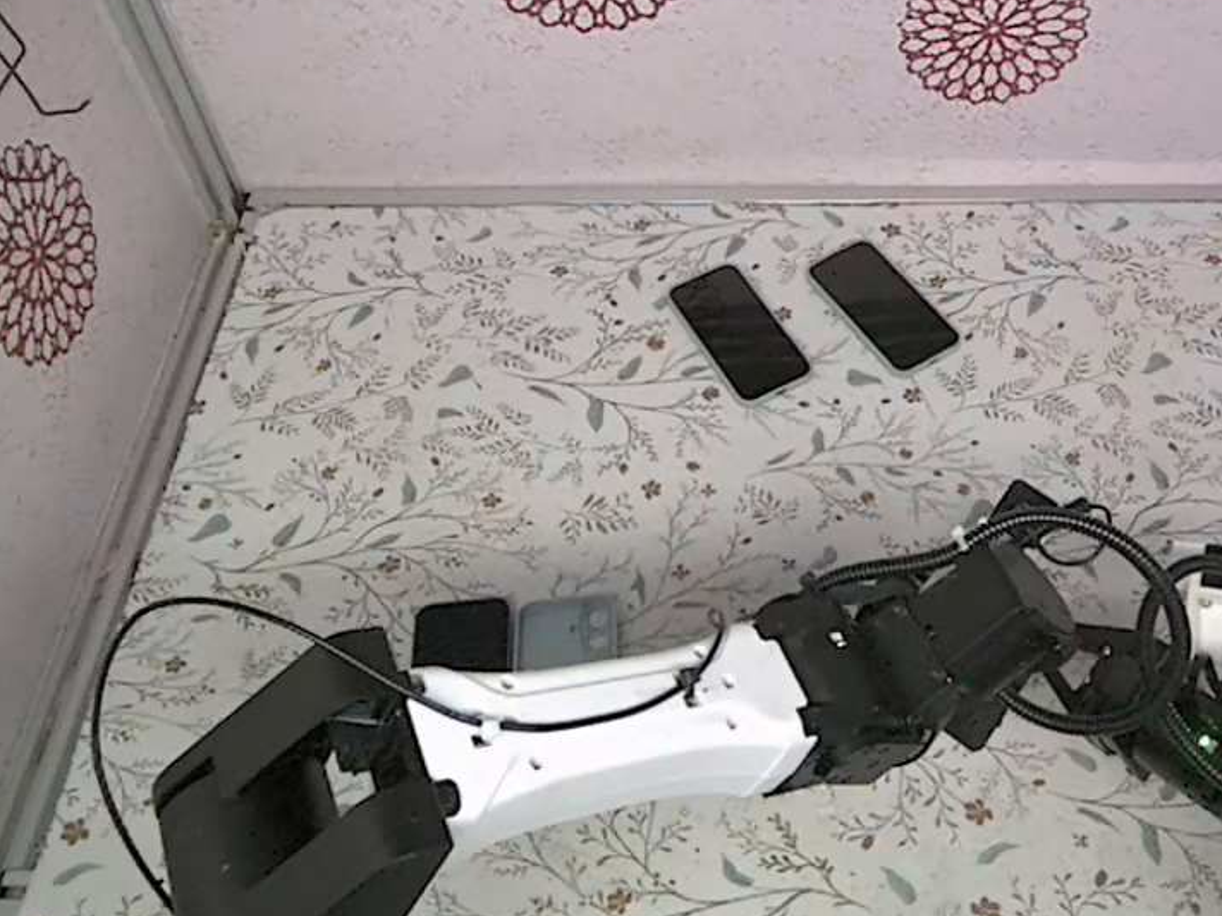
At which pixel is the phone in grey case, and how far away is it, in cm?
(751, 348), 111.9 cm
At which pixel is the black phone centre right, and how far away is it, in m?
(882, 301), 1.146 m
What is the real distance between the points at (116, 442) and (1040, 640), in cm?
82.9
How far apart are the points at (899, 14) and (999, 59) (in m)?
0.110
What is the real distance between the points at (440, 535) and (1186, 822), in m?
0.586
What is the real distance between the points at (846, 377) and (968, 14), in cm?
34.1
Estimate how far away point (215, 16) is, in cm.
111.2
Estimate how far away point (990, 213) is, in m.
1.231
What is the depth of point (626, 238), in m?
1.210
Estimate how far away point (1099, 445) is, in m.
1.064
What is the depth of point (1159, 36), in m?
1.157
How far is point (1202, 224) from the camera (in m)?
1.226
